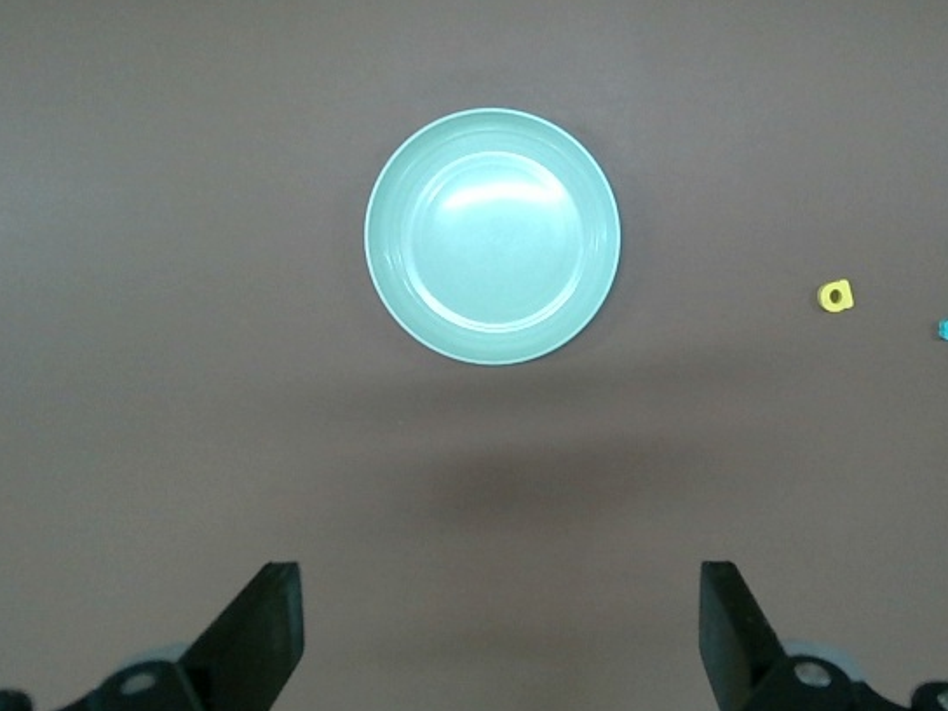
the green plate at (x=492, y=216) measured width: 197 mm
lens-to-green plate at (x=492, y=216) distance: 540 mm
